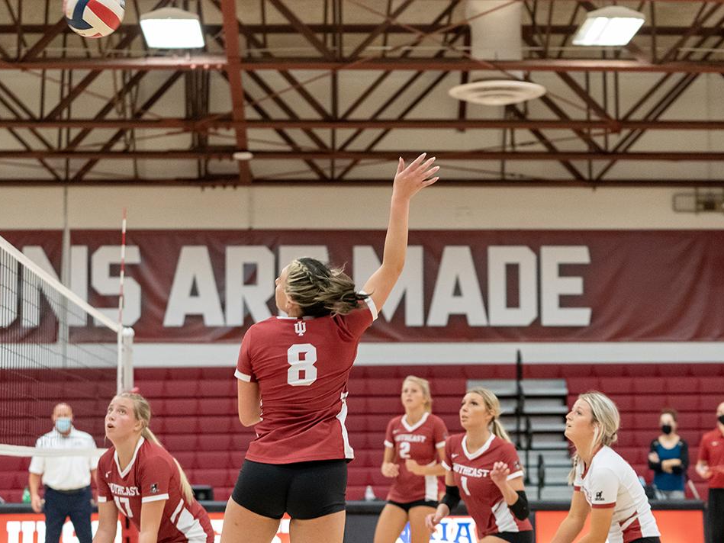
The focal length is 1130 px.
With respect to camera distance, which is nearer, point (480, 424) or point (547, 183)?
point (480, 424)

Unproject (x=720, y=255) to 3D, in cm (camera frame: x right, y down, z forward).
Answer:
(610, -27, 1927)

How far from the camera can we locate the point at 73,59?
46.1 ft

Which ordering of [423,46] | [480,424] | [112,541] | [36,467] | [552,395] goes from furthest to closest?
[552,395]
[423,46]
[36,467]
[480,424]
[112,541]

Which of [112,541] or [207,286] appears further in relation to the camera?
[207,286]

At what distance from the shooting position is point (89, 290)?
18.9 metres

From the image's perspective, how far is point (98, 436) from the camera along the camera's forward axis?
13796 millimetres

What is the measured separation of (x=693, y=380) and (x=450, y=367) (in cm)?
404

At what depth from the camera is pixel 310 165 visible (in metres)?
19.2

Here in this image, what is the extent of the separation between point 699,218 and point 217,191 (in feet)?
27.3

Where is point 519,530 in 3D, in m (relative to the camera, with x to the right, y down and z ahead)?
(1.05, 1.73, 7.56)

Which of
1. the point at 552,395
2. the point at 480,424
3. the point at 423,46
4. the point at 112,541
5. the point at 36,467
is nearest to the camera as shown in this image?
the point at 112,541

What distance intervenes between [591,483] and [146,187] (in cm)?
1476

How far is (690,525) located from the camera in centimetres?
1116

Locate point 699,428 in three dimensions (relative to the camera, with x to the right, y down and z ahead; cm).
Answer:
(549, 255, 1843)

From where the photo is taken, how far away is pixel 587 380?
18.8 meters

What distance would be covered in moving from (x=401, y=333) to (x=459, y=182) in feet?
9.10

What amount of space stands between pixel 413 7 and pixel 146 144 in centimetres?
525

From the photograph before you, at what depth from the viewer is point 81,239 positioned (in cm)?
1900

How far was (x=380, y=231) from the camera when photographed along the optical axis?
19.4m

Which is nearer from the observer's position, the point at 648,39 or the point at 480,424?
the point at 480,424

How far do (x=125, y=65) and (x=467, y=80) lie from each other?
6054 millimetres

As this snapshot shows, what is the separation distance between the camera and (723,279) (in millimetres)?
19207
